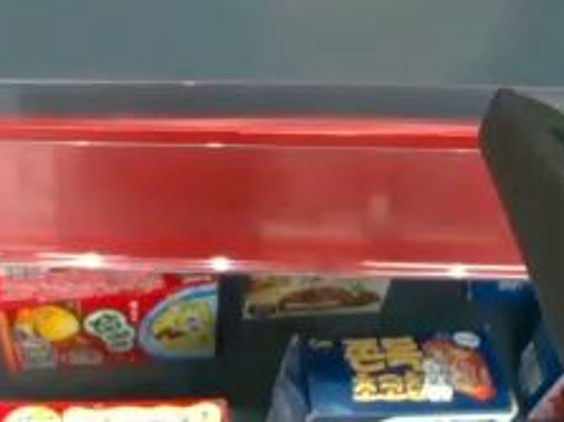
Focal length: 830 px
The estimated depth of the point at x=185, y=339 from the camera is 566 mm.
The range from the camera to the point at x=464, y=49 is 232 mm.
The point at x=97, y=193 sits 204 mm from the camera.
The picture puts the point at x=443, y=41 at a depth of 233 mm.
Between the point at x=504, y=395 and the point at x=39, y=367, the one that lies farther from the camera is the point at x=39, y=367.
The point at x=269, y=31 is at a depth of 223 mm.
